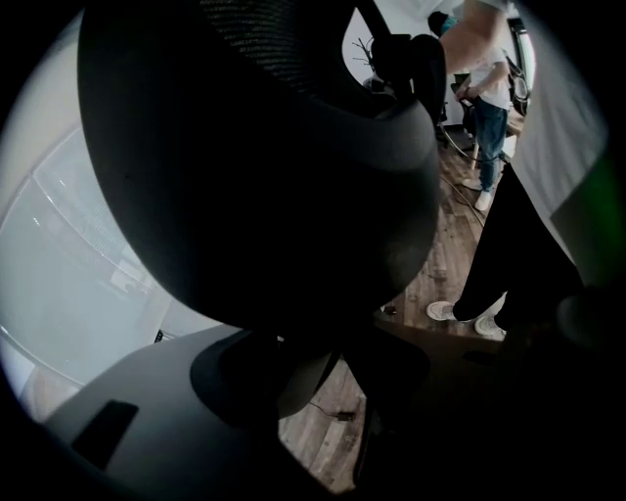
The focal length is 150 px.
the point at <445, 245> z distance from camera = 92.0 centimeters.
the point at <427, 310> observed depth = 76.2 centimeters.
distance the point at <347, 371> to the point at <422, 320> = 58.6 centimeters.
camera depth of the point at <347, 371> = 79.5 centimeters.
